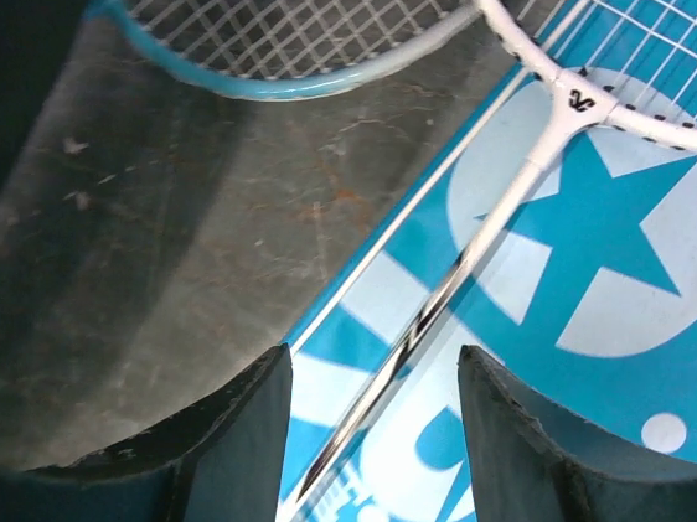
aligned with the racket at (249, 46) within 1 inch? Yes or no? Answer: no
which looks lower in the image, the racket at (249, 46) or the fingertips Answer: the fingertips
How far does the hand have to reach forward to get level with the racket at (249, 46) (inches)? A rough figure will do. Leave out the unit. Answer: 5
